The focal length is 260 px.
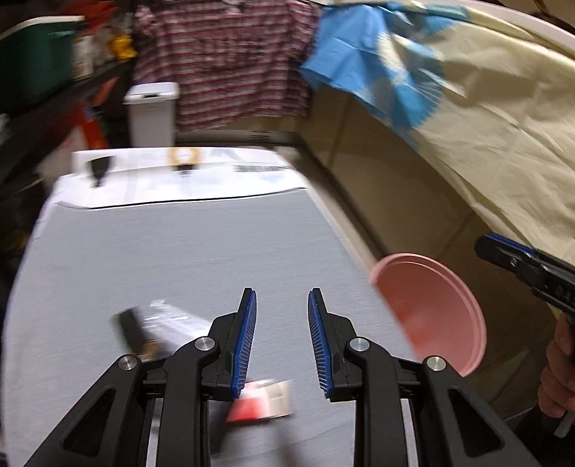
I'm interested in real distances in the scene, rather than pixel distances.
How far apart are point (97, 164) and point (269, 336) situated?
0.404 metres

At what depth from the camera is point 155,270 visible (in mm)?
269

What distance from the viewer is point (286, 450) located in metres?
0.160

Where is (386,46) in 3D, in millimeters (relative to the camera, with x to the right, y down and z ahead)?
(281, -522, 543)

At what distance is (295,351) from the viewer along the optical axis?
23.7cm

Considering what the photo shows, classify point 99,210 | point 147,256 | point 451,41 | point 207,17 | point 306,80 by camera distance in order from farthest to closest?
1. point 306,80
2. point 207,17
3. point 451,41
4. point 99,210
5. point 147,256

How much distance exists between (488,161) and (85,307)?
0.647 meters

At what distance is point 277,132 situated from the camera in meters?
1.259

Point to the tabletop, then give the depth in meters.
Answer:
(182,243), 0.307 meters

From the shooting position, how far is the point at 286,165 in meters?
0.488

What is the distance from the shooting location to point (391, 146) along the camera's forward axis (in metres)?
0.673

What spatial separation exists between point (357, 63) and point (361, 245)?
61.9 centimetres

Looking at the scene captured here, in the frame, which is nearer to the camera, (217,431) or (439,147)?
(217,431)

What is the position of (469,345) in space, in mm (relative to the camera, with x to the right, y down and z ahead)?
(324, 199, 340)

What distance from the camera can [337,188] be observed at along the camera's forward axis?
1.053 metres

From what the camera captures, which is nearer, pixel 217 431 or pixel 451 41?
pixel 217 431

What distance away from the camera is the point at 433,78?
426 millimetres

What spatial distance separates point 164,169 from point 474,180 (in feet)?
1.863
